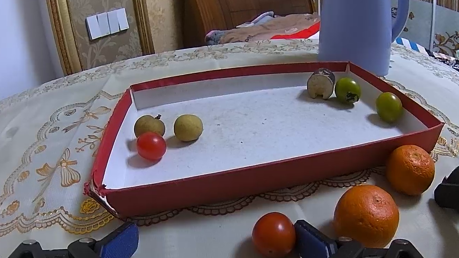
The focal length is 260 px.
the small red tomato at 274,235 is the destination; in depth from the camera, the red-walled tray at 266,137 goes closer
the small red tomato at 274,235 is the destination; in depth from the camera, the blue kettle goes closer
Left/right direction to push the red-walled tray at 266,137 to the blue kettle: right.
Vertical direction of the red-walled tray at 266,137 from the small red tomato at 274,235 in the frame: up
